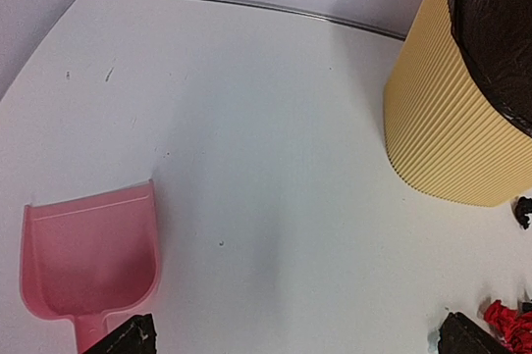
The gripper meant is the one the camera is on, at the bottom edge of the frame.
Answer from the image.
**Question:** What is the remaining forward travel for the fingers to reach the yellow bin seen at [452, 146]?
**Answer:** 8.2 in ahead.

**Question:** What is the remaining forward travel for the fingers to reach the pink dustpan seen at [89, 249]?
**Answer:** 5.7 in ahead.

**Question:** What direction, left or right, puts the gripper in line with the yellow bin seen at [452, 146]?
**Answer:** Right, that's it.

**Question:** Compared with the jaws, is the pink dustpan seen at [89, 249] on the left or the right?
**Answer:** Hmm, left.

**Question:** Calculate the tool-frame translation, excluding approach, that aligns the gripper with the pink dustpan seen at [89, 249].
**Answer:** Go 7.6 in to the left and 3.7 in down.

